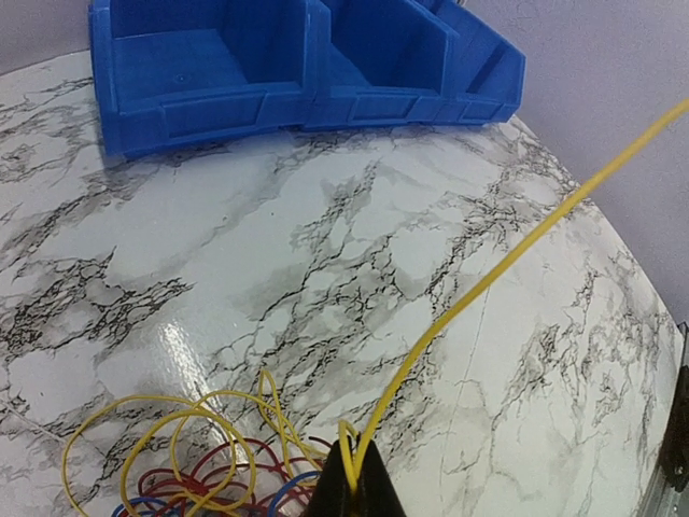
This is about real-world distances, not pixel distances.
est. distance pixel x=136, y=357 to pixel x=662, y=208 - 0.68 meters
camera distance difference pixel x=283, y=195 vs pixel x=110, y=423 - 0.12 meters
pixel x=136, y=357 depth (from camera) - 0.17 meters
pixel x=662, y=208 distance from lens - 0.43 meters
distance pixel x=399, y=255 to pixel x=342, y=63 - 0.28 meters
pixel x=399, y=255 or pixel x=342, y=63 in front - pixel x=399, y=255
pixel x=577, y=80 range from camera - 0.47 meters
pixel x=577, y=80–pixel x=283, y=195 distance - 0.53 meters
